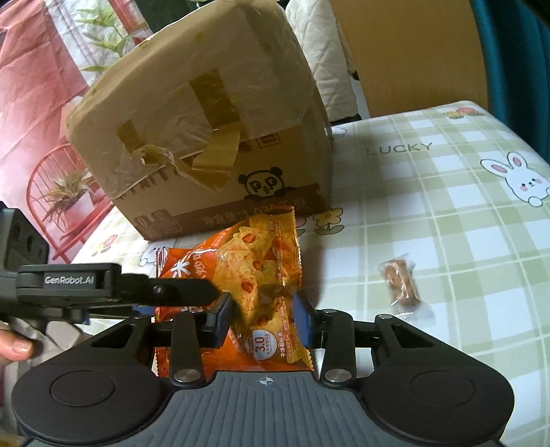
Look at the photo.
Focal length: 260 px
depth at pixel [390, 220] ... 22.6 cm
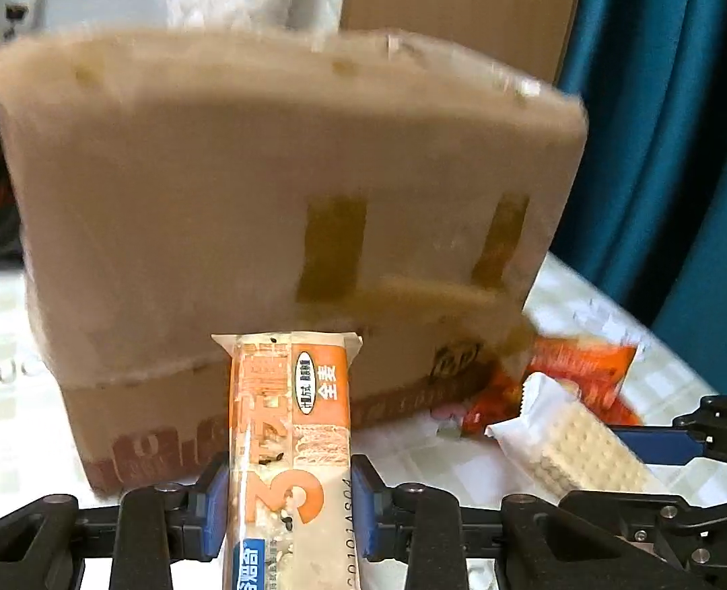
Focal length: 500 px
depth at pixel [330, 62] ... 17.6 cm
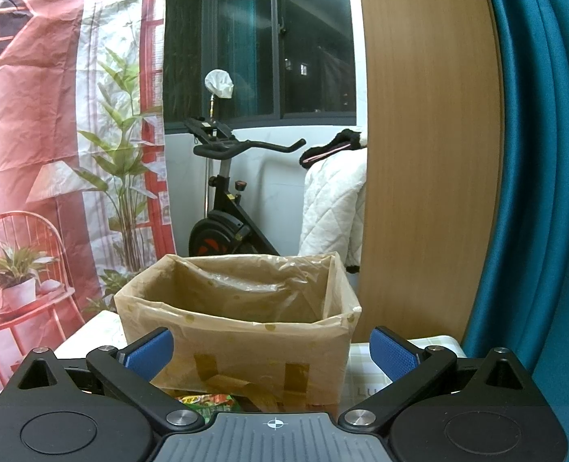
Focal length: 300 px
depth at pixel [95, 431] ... 4.2 cm
